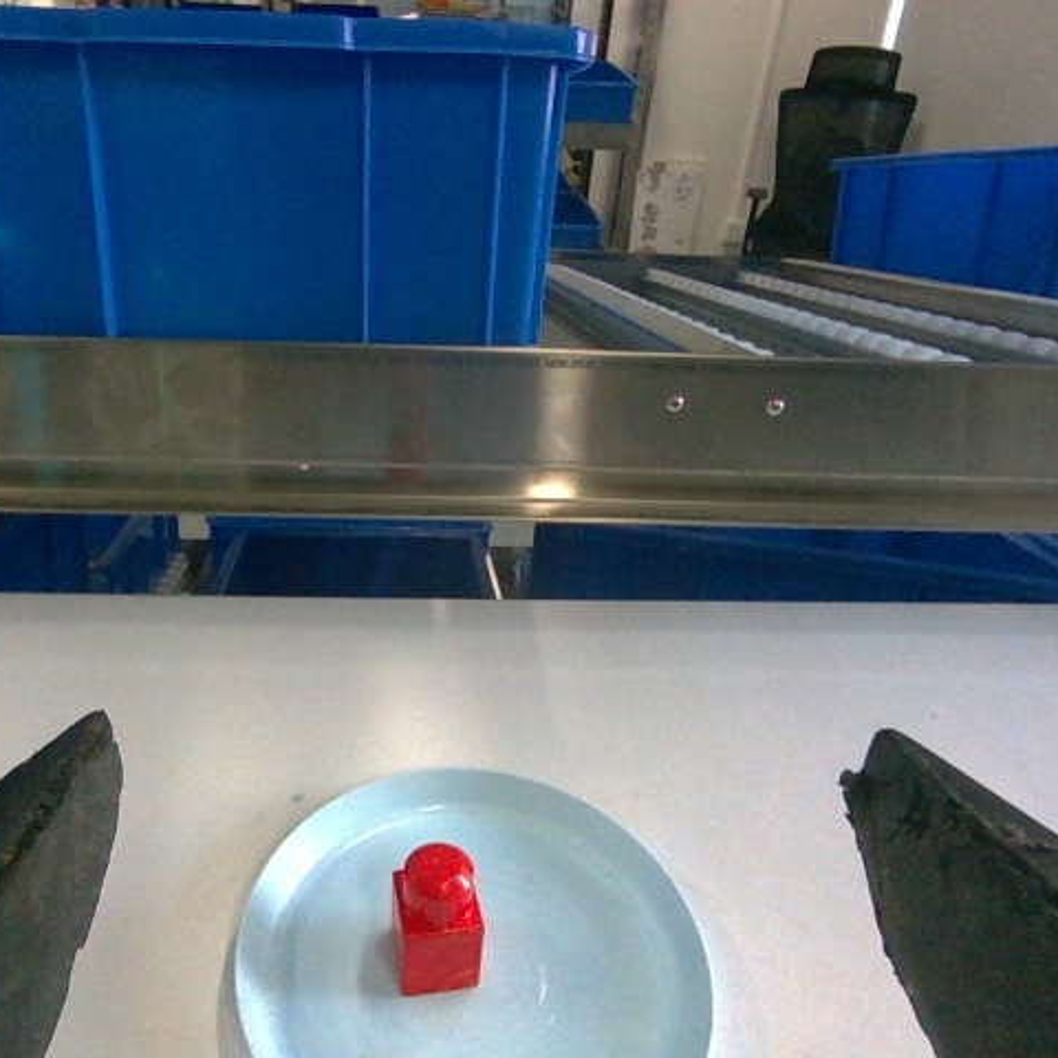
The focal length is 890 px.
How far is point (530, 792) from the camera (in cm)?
41.6
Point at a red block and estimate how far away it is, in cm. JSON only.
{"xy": [441, 920], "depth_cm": 32.6}
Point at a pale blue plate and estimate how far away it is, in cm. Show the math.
Location: (611, 948)
Endpoints: (245, 913), (688, 913)
Size in the image = 688 - 245 = 443 px
True size ≈ 17.9 cm
Depth = focal length * true size / size in the image = 890 * 17.9 / 443 = 36.0 cm
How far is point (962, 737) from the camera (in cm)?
49.1
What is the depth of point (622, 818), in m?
0.42
